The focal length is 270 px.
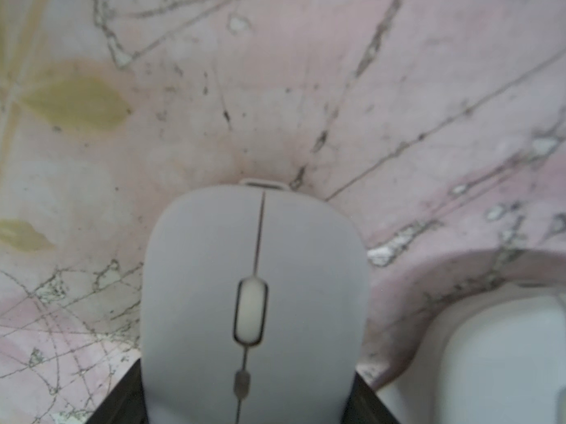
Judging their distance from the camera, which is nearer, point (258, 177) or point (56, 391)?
point (258, 177)

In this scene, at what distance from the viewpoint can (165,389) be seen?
69 mm

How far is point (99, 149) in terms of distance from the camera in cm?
6.9

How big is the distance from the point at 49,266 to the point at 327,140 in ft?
0.322

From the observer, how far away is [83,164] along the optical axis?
71 millimetres

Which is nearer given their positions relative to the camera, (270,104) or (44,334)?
(270,104)

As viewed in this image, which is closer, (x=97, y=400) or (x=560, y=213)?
(x=560, y=213)

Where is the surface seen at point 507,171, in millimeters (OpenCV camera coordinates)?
(54, -9, 79)

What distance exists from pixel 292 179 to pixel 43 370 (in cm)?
13.0

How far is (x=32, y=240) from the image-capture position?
7.9cm

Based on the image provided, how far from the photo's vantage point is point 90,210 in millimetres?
76

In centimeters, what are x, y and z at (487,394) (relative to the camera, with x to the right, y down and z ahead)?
(5.0, 4.3, 7.8)

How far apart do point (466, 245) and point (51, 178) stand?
0.397 ft

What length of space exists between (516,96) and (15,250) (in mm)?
147

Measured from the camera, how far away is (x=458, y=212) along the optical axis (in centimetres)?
8.2

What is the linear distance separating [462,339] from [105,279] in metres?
0.107

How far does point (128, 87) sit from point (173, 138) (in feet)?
0.051

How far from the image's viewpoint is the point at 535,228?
8.5 cm

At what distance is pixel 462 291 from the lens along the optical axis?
0.093m

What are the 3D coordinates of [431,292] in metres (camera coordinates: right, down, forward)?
(0.044, 0.023, 0.092)

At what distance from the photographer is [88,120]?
0.218ft
